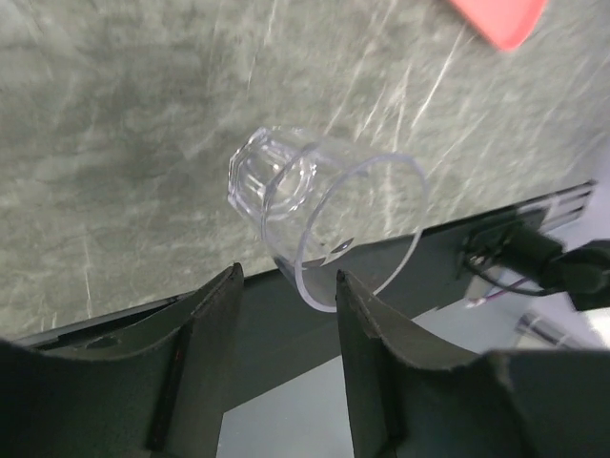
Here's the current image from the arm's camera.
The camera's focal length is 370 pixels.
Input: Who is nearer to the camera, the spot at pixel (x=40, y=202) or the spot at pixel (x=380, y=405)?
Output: the spot at pixel (x=380, y=405)
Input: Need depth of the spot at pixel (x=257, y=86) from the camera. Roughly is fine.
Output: 21cm
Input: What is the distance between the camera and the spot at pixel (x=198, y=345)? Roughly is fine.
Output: 9cm
